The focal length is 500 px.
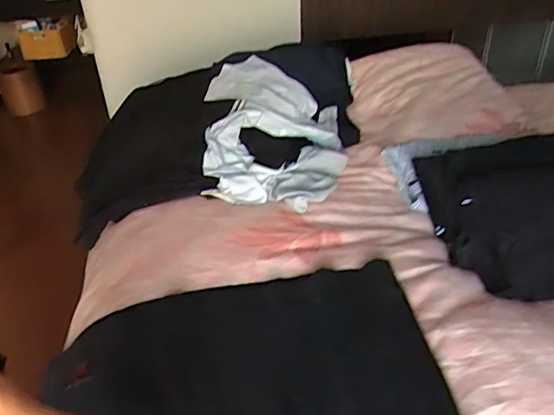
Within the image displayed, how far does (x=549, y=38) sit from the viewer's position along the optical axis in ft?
7.84

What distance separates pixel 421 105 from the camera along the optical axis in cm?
107.8

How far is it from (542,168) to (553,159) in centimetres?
3.8

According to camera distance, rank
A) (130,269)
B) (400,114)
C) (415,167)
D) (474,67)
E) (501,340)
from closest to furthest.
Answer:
(501,340), (130,269), (415,167), (400,114), (474,67)

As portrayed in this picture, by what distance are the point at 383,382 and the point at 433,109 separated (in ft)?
2.25

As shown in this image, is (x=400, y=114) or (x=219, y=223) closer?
(x=219, y=223)

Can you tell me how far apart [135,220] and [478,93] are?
2.524ft

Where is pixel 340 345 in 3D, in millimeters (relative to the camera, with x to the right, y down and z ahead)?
(74, 161, 586)

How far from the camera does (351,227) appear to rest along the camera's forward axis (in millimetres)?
771

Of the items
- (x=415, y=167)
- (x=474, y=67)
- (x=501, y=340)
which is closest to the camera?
(x=501, y=340)

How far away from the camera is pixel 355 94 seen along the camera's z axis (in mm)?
1160

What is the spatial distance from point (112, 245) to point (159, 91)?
41.9 cm

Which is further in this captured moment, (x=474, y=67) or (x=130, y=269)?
(x=474, y=67)

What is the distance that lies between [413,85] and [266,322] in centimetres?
72.2

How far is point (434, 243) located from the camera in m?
0.76

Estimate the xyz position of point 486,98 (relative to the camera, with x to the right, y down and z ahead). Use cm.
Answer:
(44.6, -23.4, 108.9)

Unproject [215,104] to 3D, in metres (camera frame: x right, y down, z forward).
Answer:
(-0.124, -0.210, 1.002)

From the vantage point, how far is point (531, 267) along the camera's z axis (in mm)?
659

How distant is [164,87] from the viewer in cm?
108.2

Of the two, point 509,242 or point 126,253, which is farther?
point 126,253

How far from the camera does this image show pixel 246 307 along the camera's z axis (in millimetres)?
643

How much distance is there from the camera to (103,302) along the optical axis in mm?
695

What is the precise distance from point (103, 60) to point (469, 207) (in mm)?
1481
